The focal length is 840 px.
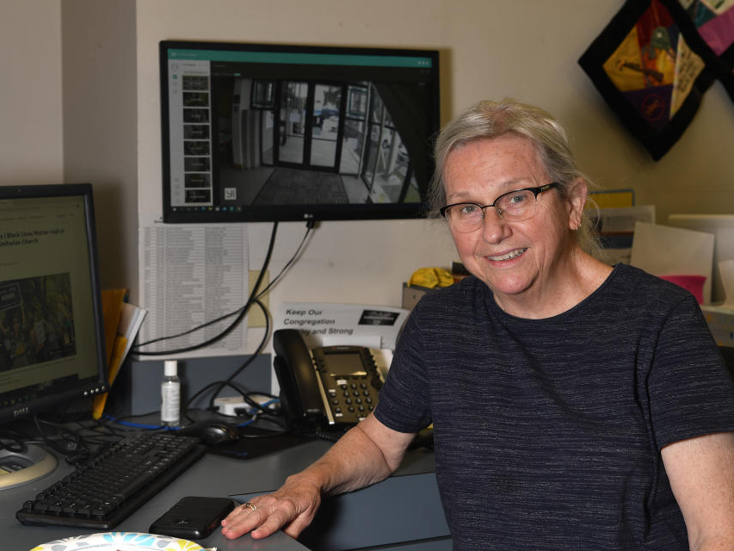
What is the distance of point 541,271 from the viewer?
134 centimetres

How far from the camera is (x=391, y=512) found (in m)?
1.59

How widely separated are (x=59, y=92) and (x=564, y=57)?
4.50ft

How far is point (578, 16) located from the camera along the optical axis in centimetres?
233

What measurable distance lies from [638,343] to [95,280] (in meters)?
1.05

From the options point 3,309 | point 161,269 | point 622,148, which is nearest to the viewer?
point 3,309

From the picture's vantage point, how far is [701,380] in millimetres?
1225

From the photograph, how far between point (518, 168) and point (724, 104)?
1636 mm

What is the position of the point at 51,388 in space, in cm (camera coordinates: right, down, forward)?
(-60, 21, 160)

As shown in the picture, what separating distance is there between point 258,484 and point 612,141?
1.52 m

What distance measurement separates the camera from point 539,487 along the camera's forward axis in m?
1.32

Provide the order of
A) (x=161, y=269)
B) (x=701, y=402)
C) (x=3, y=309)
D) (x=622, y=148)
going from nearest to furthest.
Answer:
(x=701, y=402), (x=3, y=309), (x=161, y=269), (x=622, y=148)

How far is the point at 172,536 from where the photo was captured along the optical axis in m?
1.21

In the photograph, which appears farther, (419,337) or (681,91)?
(681,91)

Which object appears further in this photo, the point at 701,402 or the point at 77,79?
the point at 77,79

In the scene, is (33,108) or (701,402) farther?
(33,108)

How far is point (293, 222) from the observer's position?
206cm

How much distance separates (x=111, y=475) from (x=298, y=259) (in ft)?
2.66

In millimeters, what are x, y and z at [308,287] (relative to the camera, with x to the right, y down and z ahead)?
(-145, 31, 2094)

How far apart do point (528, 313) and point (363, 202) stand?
2.54ft

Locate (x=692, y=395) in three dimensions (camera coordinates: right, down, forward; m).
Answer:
(0.47, 0.17, 1.22)

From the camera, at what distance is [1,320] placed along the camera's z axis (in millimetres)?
1475

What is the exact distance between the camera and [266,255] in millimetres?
2038
